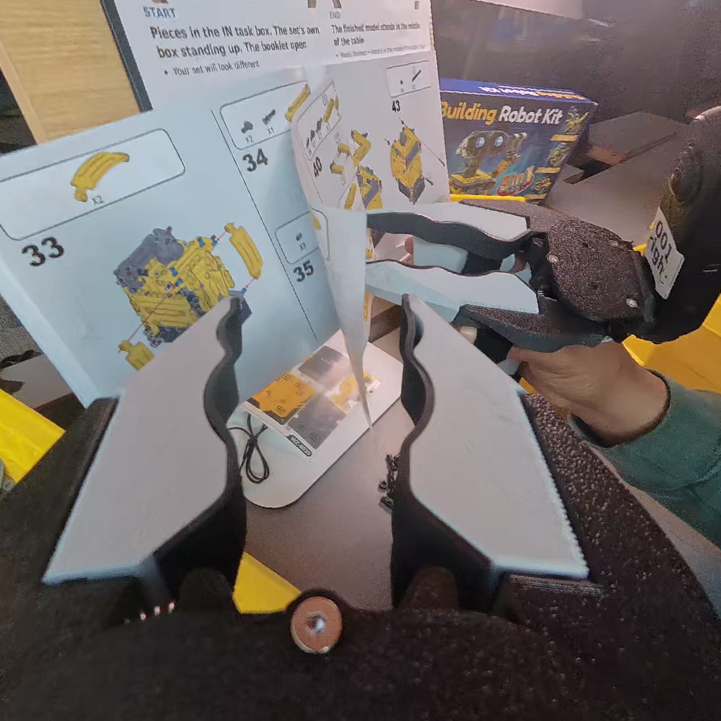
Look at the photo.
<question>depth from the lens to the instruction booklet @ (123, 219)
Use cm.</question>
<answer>around 15.3 centimeters</answer>
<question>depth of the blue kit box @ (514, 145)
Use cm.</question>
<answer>around 61.5 centimeters</answer>
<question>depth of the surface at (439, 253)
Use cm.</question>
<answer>around 27.5 centimeters</answer>
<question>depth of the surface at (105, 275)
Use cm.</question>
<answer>around 15.2 centimeters</answer>
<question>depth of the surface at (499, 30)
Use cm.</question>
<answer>around 56.8 centimeters</answer>
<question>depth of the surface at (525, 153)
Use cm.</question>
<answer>around 63.4 centimeters</answer>
